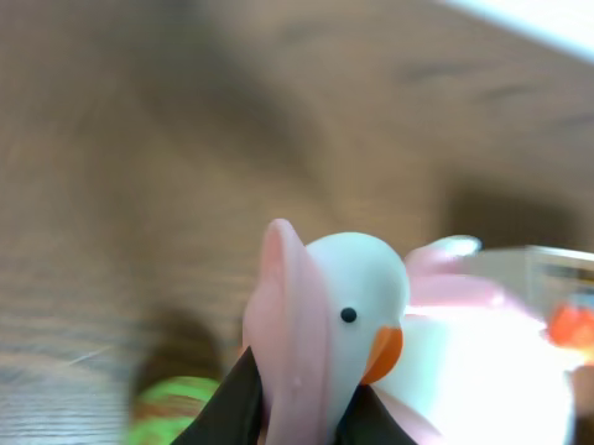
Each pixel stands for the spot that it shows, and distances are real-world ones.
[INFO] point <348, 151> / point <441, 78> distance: 5 inches
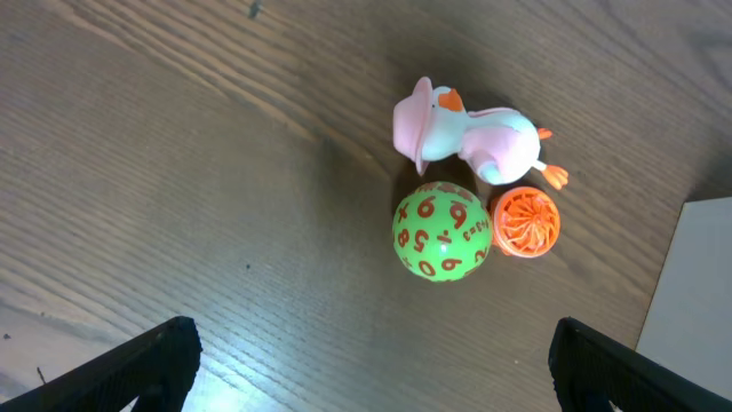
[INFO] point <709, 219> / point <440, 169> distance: 9 inches
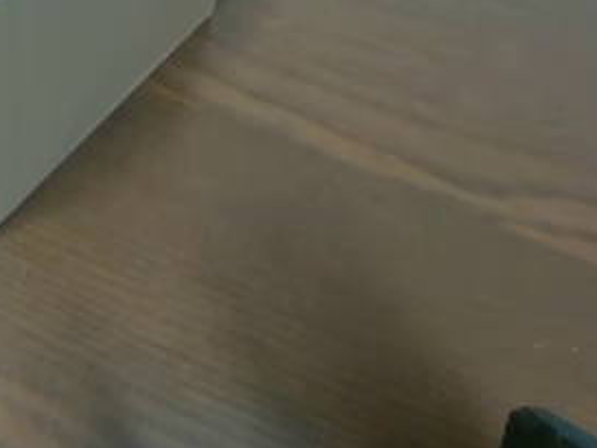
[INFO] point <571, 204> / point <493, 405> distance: 5 inches
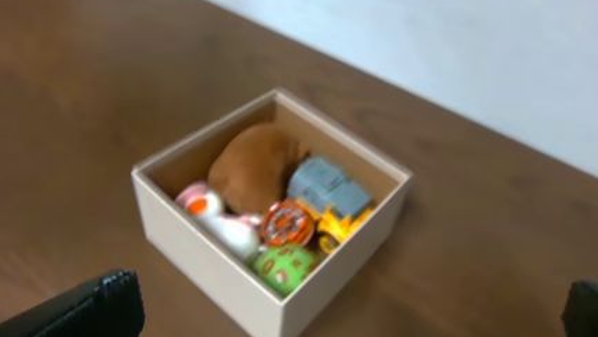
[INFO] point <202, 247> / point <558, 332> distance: 14 inches
